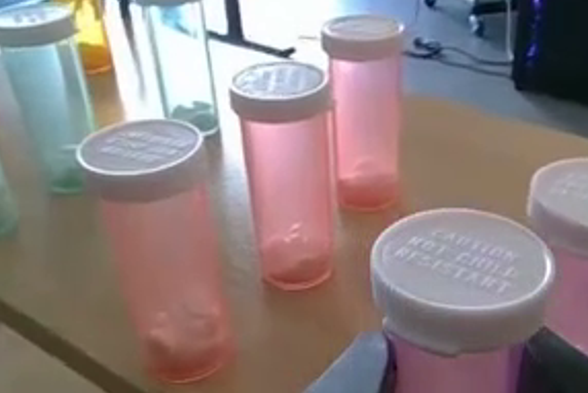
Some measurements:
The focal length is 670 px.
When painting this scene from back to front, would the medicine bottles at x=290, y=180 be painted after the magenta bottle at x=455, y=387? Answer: no
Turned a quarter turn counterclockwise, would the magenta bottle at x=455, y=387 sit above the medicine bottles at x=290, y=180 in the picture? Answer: yes
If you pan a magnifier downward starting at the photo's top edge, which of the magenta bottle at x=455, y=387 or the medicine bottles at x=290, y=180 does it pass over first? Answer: the medicine bottles
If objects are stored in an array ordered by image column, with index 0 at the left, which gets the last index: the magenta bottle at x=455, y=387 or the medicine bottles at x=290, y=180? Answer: the magenta bottle
